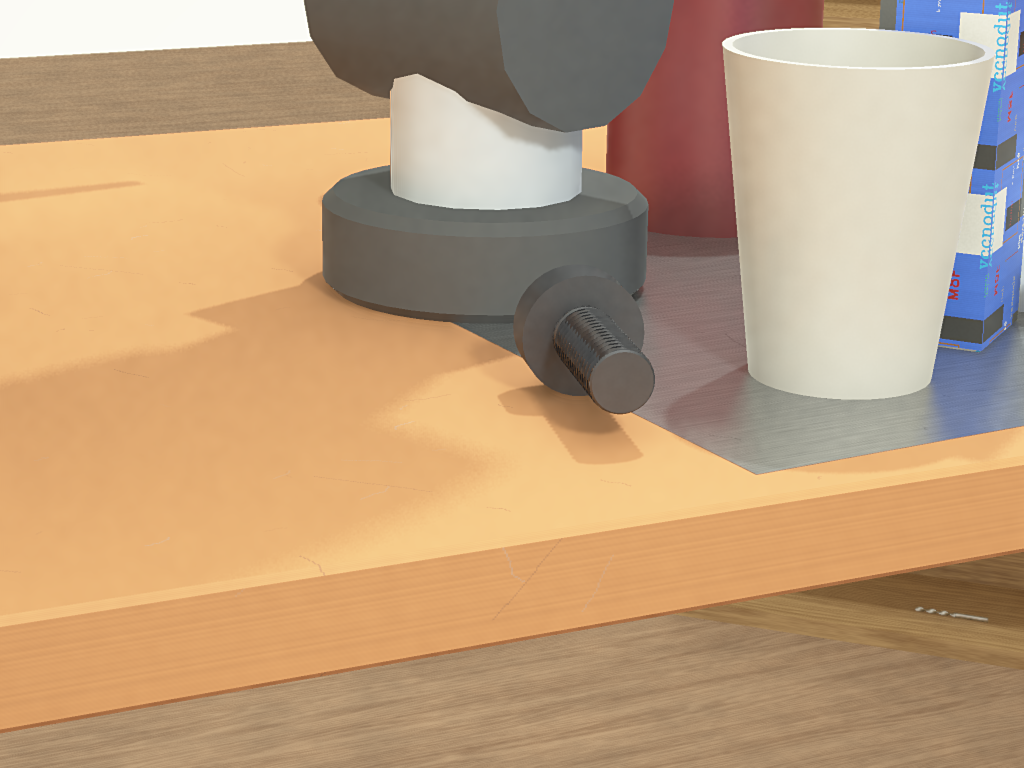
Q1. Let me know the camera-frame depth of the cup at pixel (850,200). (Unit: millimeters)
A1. 695

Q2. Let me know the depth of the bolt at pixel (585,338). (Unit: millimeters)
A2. 686

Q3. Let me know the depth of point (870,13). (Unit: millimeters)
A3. 2004

